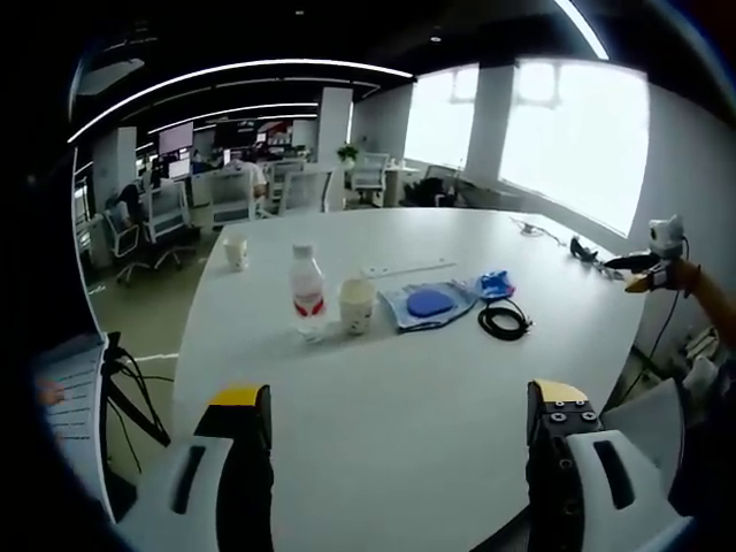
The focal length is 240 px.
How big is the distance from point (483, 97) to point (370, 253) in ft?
10.629

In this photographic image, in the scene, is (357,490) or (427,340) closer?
(357,490)

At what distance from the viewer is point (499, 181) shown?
8.489 ft

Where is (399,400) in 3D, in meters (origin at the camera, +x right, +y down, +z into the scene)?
(0.011, 0.170, 0.324)

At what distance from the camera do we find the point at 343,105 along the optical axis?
449.2 cm

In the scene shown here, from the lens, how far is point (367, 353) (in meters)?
0.397

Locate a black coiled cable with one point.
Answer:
[503,319]

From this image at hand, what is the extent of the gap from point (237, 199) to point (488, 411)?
2.386 metres

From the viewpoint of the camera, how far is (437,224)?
105.3 centimetres

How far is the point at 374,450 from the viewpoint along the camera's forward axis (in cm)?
25.4

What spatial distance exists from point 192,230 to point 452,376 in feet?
11.538

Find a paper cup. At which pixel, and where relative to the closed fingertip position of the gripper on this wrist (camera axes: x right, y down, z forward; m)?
(357, 306), offset (-0.054, -0.013, 0.267)

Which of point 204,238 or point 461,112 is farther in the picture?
point 461,112

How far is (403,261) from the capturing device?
2.310 ft

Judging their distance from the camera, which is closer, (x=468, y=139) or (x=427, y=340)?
(x=427, y=340)

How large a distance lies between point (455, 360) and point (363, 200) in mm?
3432

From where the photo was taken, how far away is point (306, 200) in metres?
1.688

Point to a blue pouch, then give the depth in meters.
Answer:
(428, 304), 0.513 meters

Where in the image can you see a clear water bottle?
(305,292)

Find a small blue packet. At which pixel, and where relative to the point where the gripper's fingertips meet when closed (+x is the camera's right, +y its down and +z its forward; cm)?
(497,283), offset (28.3, -5.1, 48.2)

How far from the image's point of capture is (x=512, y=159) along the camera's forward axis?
2.372 m

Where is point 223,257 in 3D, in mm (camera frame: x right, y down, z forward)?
(-529, -83, 630)
